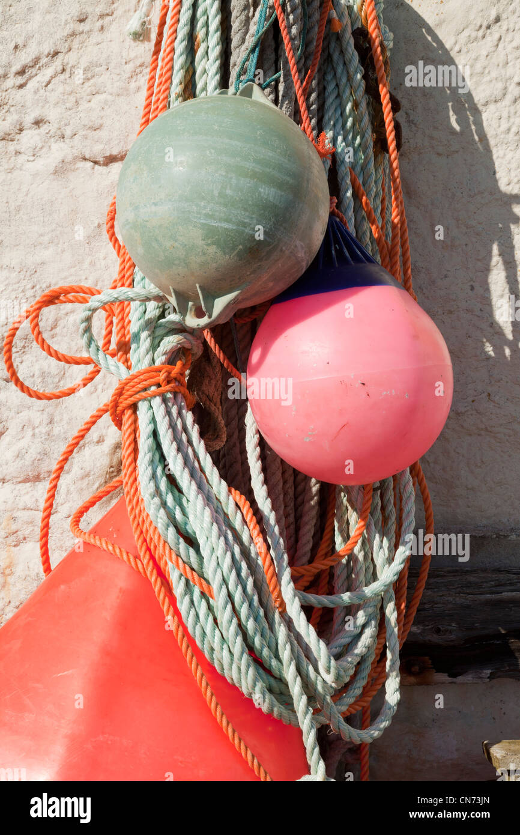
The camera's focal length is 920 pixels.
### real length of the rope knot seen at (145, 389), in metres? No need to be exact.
0.09 metres

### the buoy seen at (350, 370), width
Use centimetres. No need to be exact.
20 centimetres

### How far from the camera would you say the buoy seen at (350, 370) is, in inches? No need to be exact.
34 inches

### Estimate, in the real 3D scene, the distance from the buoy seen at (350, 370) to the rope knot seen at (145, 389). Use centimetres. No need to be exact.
23 centimetres

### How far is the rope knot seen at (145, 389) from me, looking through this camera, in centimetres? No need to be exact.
97 centimetres

